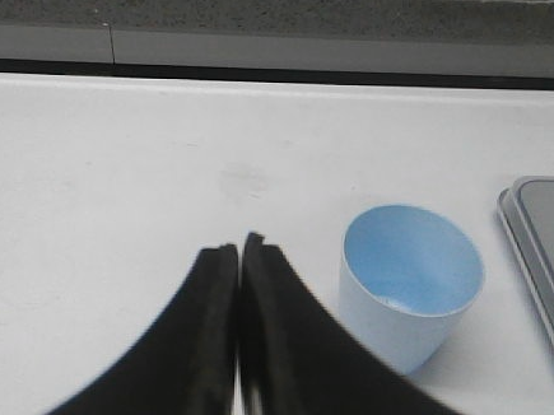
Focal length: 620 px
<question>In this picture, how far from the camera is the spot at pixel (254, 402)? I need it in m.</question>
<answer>0.099 m</answer>
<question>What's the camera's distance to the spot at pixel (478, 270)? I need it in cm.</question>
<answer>35.3 cm</answer>
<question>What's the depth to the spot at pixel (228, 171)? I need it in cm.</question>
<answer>49.8 cm</answer>
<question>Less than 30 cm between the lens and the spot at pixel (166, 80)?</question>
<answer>no</answer>
